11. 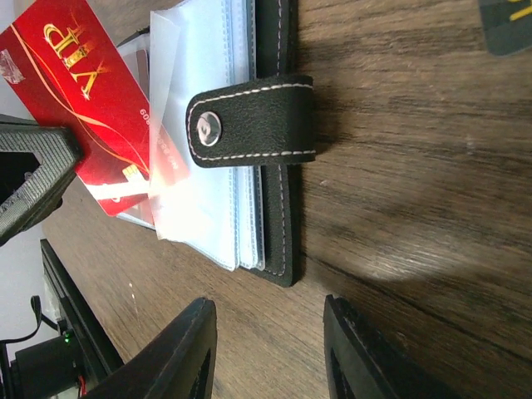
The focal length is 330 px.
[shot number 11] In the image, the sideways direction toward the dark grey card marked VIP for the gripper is right.
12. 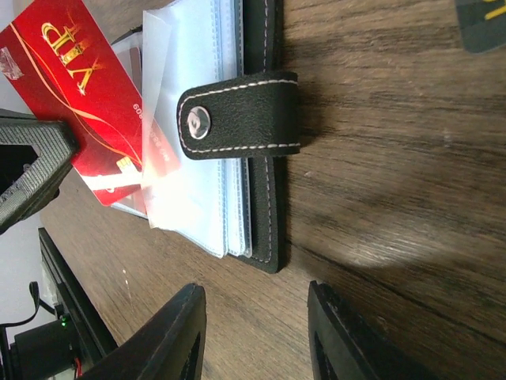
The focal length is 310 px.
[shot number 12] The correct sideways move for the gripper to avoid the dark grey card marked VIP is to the left.
